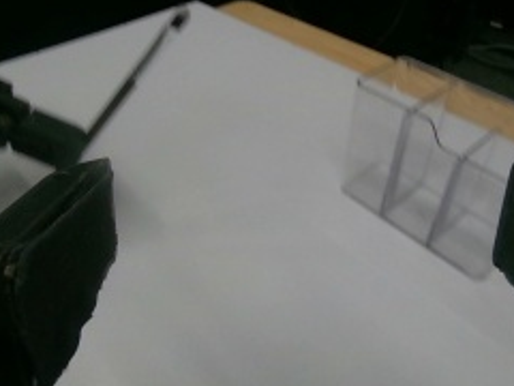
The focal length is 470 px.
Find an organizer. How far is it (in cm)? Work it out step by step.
Pixel: (401, 164)
Edges: (393, 224), (477, 89)
Size in the image = √((477 − 393)² + (224 − 89)²) = 159 px
Real size ≈ 11.3 cm
Distance from the camera = focal length × real size / size in the image = 470 × 11.3 / 159 = 33.4 cm
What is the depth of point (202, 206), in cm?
37.0
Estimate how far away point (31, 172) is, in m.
0.399
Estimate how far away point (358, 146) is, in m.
0.350
